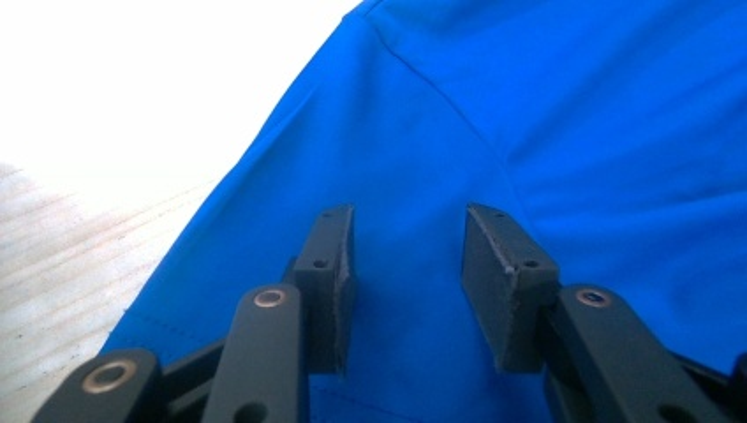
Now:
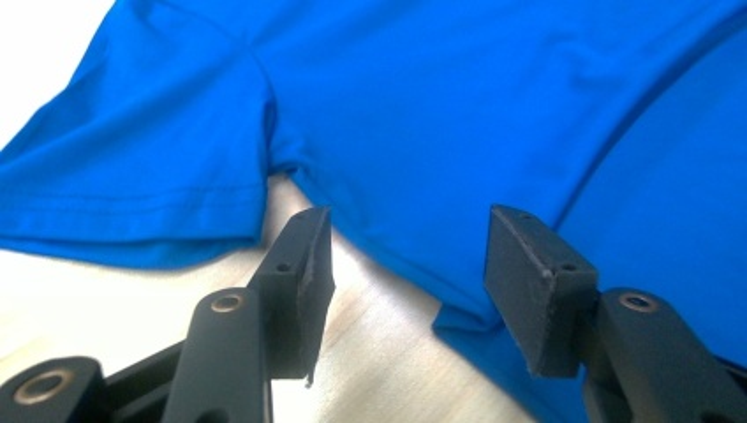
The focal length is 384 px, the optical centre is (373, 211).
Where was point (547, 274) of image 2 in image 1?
on the gripper
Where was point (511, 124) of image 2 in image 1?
out of view
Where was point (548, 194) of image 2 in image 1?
out of view
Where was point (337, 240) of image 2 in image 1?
hidden
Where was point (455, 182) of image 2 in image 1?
out of view
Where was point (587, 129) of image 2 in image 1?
out of view
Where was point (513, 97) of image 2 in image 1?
out of view
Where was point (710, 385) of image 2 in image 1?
on the gripper
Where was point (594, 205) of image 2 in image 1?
out of view
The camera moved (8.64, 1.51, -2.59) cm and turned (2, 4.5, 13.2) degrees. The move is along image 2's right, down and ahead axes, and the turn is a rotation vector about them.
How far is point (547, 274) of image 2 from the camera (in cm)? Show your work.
In image 1: it moves with the camera, so can't triangulate
Estimated depth: about 6.8 cm
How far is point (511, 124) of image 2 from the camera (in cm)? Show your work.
In image 1: out of view, so can't triangulate
Estimated depth: about 13.2 cm
